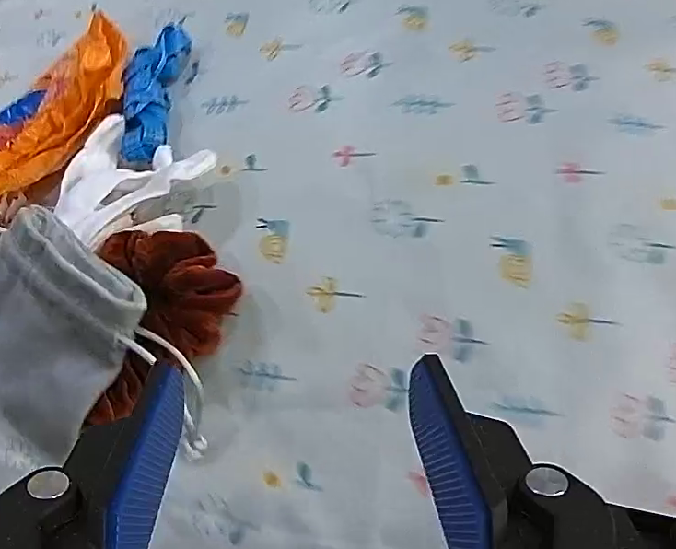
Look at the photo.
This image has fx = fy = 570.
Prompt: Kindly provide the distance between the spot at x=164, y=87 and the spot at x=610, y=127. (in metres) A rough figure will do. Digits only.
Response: 0.22

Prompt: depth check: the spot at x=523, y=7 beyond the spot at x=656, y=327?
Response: Yep.

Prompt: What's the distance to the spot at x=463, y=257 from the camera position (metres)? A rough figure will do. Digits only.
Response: 0.22

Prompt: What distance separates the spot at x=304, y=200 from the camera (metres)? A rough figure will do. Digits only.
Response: 0.24

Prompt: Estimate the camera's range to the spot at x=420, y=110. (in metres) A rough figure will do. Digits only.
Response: 0.25

